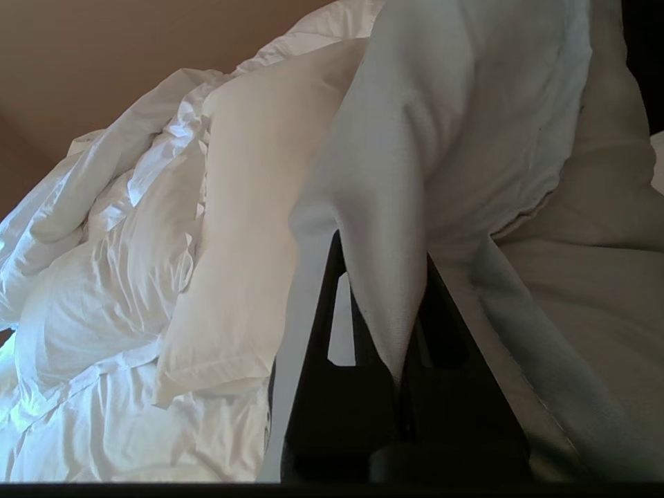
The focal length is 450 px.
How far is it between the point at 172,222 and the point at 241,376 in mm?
334

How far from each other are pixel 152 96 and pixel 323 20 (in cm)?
62.6

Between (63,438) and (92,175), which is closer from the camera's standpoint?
(63,438)

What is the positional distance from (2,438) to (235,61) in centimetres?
176.9

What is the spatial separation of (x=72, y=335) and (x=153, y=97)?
0.872m

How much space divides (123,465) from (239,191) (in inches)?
20.82

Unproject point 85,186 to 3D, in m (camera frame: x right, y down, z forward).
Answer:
(-0.748, -0.190, 1.363)

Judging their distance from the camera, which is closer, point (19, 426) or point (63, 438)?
point (63, 438)

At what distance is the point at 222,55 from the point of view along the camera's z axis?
2.155 meters

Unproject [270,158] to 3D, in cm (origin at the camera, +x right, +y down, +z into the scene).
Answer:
(-10.5, -15.7, 76.9)

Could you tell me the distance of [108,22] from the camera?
2071mm

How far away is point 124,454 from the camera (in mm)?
811

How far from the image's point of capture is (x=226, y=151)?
854 millimetres

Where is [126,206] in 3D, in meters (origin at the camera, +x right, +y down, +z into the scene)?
(-0.599, -0.125, 1.312)

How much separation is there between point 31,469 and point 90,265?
447mm

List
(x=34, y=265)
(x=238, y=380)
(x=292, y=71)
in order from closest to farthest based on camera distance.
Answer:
(x=238, y=380) → (x=292, y=71) → (x=34, y=265)

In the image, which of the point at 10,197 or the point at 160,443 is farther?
the point at 10,197

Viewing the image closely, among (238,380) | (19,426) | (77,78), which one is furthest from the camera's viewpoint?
(77,78)

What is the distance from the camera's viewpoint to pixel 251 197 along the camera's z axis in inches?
29.05

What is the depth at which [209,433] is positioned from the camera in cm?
72.1

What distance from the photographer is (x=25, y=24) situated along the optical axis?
210.1 centimetres

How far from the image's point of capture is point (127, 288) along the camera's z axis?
90.5cm

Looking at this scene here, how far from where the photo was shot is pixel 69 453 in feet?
2.975
